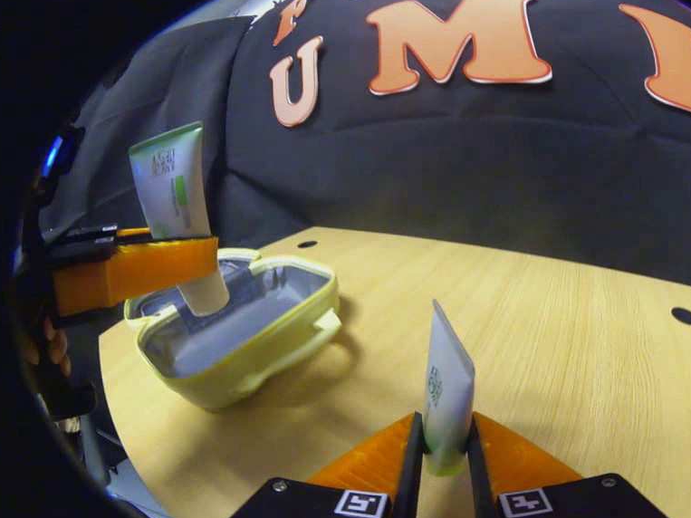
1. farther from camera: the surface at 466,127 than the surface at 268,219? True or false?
False.
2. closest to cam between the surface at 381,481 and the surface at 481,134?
The surface at 381,481.
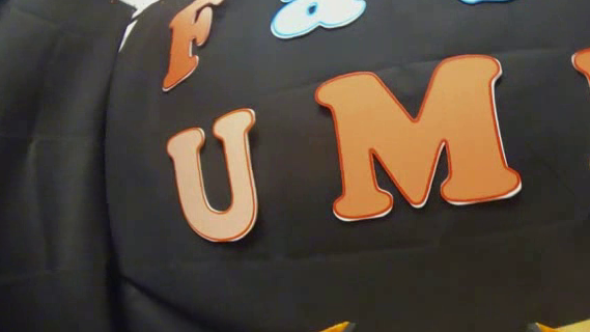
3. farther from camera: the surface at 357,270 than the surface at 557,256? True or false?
True.
